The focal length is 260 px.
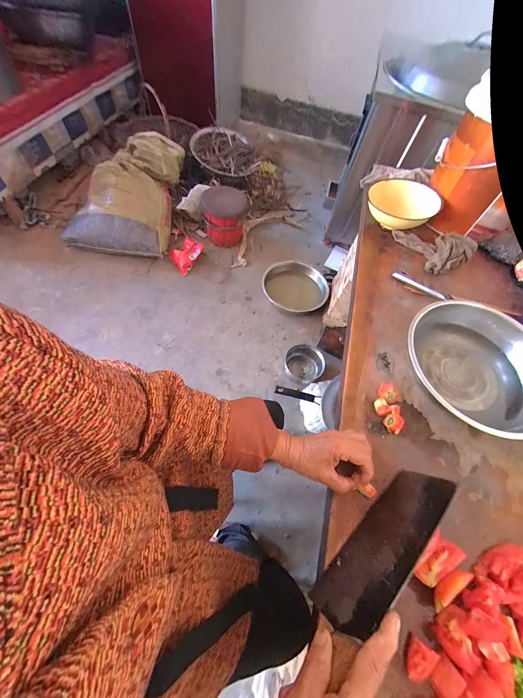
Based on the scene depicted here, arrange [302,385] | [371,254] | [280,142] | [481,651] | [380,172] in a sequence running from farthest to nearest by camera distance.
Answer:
[280,142]
[302,385]
[380,172]
[371,254]
[481,651]

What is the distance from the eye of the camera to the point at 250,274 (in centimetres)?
128.5

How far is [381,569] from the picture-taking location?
0.906 ft

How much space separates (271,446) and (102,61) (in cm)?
257.9

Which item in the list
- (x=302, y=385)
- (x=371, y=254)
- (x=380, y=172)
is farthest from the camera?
(x=302, y=385)

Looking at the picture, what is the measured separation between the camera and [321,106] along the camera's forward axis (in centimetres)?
201.1

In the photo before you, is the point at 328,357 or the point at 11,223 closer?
the point at 328,357

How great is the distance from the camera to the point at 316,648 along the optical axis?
22.9 centimetres

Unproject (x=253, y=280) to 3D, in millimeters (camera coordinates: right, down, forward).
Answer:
(-41, -338, 1266)

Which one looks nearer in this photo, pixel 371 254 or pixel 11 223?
pixel 371 254

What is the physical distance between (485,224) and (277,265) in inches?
33.68

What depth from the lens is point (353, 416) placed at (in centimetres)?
42.0

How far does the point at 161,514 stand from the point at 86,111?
225.2 centimetres

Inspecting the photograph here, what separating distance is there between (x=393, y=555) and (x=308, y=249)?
1.403 meters

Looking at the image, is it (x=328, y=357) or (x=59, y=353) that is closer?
(x=59, y=353)

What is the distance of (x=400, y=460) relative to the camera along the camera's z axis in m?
0.391

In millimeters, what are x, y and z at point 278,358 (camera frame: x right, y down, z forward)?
(78, 42, 1155)

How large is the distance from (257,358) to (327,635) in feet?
3.065

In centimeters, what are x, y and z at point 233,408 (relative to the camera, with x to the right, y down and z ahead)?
(-4.0, 8.6, 37.2)

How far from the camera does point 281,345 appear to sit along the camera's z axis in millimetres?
1187

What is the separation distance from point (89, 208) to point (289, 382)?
3.966 ft

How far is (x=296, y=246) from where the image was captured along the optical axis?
1.432 m

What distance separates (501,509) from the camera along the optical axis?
1.222 ft
